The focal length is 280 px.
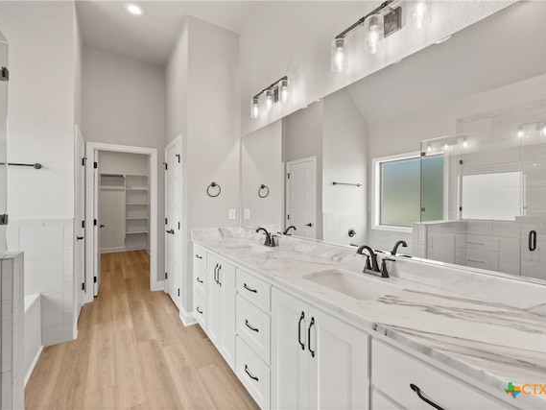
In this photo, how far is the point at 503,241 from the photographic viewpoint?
109cm

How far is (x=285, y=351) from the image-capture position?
1.37m

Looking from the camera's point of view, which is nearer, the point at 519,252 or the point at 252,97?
the point at 519,252

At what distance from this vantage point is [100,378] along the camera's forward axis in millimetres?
2043

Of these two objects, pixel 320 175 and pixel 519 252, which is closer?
pixel 519 252

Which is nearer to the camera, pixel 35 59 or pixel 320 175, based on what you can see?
pixel 320 175

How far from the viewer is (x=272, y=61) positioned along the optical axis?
8.51 ft

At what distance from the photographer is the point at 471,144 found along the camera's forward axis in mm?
1187

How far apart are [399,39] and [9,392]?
2503 millimetres

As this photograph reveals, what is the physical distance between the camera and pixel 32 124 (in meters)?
2.56

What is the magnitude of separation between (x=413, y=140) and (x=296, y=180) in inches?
38.7

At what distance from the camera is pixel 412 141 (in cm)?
145

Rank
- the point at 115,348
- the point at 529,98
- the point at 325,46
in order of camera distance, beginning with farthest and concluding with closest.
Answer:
the point at 115,348 > the point at 325,46 > the point at 529,98

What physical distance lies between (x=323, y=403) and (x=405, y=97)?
4.98 ft

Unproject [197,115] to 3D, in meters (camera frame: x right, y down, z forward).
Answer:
(-0.80, -0.94, 2.97)

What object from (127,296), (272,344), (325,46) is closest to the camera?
(272,344)

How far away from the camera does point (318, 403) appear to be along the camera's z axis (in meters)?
1.16

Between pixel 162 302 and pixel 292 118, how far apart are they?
277 centimetres

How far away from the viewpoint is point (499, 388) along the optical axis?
599 millimetres

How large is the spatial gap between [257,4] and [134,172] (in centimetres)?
554

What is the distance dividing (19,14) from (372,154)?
3284 millimetres

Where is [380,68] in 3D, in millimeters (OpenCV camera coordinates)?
(592, -748, 1519)

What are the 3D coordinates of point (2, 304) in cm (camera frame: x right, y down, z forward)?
(-121, 45, 128)
